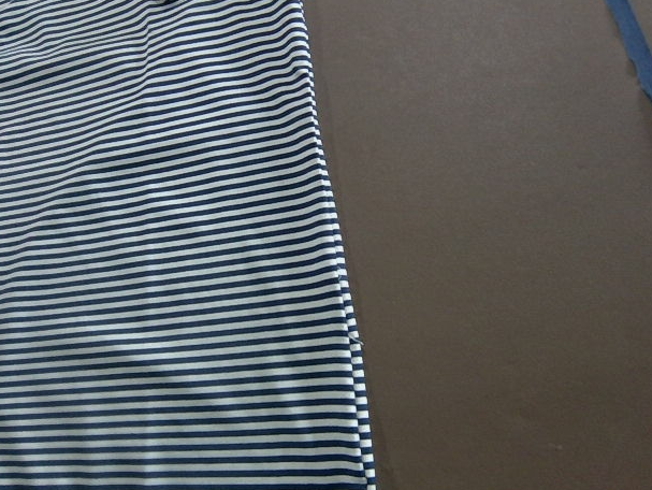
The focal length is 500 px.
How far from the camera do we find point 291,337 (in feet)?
0.834

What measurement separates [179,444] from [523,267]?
0.639ft

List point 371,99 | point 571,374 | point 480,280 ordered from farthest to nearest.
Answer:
point 371,99, point 480,280, point 571,374

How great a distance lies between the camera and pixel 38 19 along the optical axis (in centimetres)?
36.2

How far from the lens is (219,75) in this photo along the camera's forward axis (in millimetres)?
307

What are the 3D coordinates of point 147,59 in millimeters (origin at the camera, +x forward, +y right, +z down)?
(323, -116, -120)

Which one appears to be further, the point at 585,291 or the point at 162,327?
the point at 162,327

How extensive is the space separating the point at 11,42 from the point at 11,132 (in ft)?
0.256

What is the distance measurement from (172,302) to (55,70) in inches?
7.60

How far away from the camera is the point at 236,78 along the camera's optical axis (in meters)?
0.304

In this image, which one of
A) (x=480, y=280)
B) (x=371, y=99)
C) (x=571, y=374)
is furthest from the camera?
(x=371, y=99)

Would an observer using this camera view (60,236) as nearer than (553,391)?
No

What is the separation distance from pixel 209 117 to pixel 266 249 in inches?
3.64

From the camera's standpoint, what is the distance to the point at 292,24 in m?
0.297

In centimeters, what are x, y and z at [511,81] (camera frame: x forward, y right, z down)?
(25.6, 9.6, -8.5)

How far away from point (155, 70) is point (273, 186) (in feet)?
0.388

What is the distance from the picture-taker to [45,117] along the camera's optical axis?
1.113 ft

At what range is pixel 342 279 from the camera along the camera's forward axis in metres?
0.252

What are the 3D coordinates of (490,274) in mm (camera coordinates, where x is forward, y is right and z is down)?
(237, 79, 14)

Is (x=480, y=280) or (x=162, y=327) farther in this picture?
(x=162, y=327)

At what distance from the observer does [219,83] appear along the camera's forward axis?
12.00 inches

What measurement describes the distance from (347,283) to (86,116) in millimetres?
212

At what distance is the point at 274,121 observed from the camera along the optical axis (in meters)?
0.290
